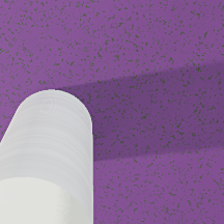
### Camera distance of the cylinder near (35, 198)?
Approximately 5 in

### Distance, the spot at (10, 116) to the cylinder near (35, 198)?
Approximately 4 in

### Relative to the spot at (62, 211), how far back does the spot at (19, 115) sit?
Approximately 2 in

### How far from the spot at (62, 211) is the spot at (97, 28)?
Approximately 4 in

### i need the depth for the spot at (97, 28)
Approximately 8 in

